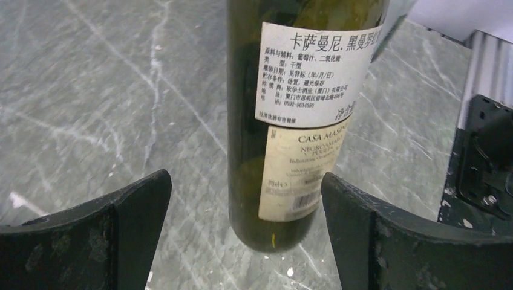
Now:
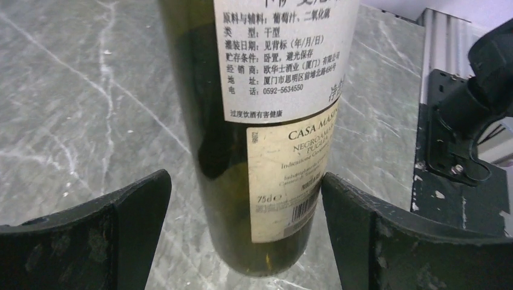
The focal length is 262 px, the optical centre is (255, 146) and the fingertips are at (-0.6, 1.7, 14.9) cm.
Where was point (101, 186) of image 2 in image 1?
[142, 171]
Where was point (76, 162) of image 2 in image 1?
[122, 146]
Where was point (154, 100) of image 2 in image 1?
[196, 97]
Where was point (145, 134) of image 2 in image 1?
[185, 128]
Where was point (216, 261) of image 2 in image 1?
[238, 256]
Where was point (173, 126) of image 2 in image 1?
[211, 123]
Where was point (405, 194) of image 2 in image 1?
[430, 217]
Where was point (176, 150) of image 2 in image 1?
[212, 147]
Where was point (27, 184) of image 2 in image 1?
[79, 161]
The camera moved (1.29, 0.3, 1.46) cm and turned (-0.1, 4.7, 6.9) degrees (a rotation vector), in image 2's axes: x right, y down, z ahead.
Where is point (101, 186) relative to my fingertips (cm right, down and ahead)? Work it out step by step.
Match in image 1: (142, 171)
Lens distortion: small
Without the rotation = (142, 171) rotated by (0.1, -4.7, -6.9) degrees = (120, 187)
Parallax in x = 120 - 101 = 19 px
Pixels from centre = 120 - 255 = -135 px
Depth = (focal length × move right - pixels from centre × move ahead) / parallax = (262 × 1.29 - (-135) × 1.46) / 19 = (337.98 - (-197.1)) / 19 = 535.08 / 19 = 28.2 cm
Right of the camera = (x - centre x) × depth / focal length = (101 - 255) × 28.2 / 262 = -16.6 cm
Down from the camera = (y - centre y) × depth / focal length = (186 - 146) × 28.2 / 262 = 4.3 cm
Offset = (right, down, depth) - fingertips = (-16.6, 4.3, 28.2) - (-0.6, 1.7, 14.9) = (-16.0, 2.6, 13.3) cm
Is that point where the fingertips would close? no
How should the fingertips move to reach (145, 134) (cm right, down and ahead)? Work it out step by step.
Match in image 1: (185, 128)
Lens distortion: small
Without the rotation = (185, 128) rotated by (0.1, -4.7, -6.9) degrees = (160, 137)
Parallax in x = 160 - 145 = 15 px
Pixels from centre = 160 - 255 = -95 px
Depth = (focal length × move right - pixels from centre × move ahead) / parallax = (262 × 1.29 - (-95) × 1.46) / 15 = (337.98 - (-138.7)) / 15 = 476.68 / 15 = 31.8 cm
Right of the camera ≈ -13.5 cm
Down from the camera ≈ -1.5 cm
Offset = (right, down, depth) - fingertips = (-13.5, -1.5, 31.8) - (-0.6, 1.7, 14.9) = (-12.9, -3.2, 16.9) cm
Is that point where the fingertips would close? no
